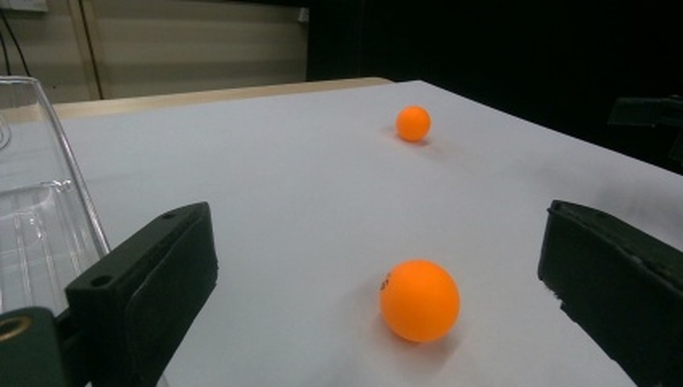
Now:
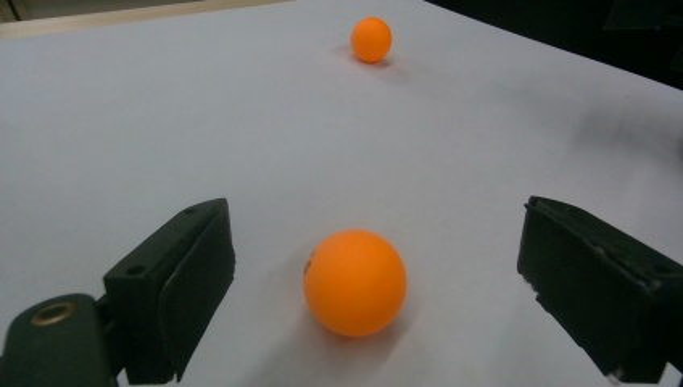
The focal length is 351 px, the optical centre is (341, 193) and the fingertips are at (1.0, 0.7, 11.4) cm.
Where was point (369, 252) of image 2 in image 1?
[434, 275]
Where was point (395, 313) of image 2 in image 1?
[451, 327]
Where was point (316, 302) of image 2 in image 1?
[390, 312]
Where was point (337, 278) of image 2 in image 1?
[410, 291]
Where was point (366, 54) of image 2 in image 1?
[408, 134]
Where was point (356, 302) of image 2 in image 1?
[424, 310]
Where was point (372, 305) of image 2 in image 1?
[436, 314]
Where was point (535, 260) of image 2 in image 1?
[559, 266]
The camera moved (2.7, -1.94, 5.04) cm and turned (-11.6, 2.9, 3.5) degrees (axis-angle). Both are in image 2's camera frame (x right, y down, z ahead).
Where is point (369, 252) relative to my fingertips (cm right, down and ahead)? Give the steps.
Match in image 1: (434, 275)
Lens distortion: small
Without the rotation = (434, 275) rotated by (11.6, -2.9, -3.5) degrees = (416, 197)
Disparity in y = 197 - 252 = -55 px
Pixels from centre = 197 - 193 = 4 px
Depth = (focal length * move down - pixels from centre * move ahead) / disparity = (351 * (-1.94) - 4 * 5.04) / (-55) = (-680.94 - 20.16) / (-55) = -701.1 / (-55) = 12.7 cm
Right of the camera = (x - centre x) * depth / focal length = (369 - 341) * 12.7 / 351 = 1.0 cm
Down from the camera = (y - centre y) * depth / focal length = (252 - 193) * 12.7 / 351 = 2.1 cm
Offset = (right, down, depth) - fingertips = (1.0, 2.1, 12.7) - (1.0, 0.7, 11.4) = (0.0, 1.4, 1.3) cm
If I closed now, would that point be between the fingertips? maybe
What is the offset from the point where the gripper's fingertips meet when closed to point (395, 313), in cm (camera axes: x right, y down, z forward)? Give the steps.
Match in image 1: (451, 327)
Lens distortion: small
Without the rotation = (451, 327) rotated by (11.6, -2.9, -3.5) degrees = (432, 243)
Disparity in y = 243 - 313 = -70 px
Pixels from centre = 243 - 193 = 50 px
Depth = (focal length * move down - pixels from centre * move ahead) / disparity = (351 * (-1.94) - 50 * 5.04) / (-70) = (-680.94 - 252) / (-70) = -932.94 / (-70) = 13.3 cm
Right of the camera = (x - centre x) * depth / focal length = (395 - 341) * 13.3 / 351 = 2.0 cm
Down from the camera = (y - centre y) * depth / focal length = (313 - 193) * 13.3 / 351 = 4.5 cm
Offset = (right, down, depth) - fingertips = (2.0, 4.5, 13.3) - (1.0, 0.7, 11.4) = (1.0, 3.8, 1.9) cm
If I closed now, would that point be between the fingertips? no
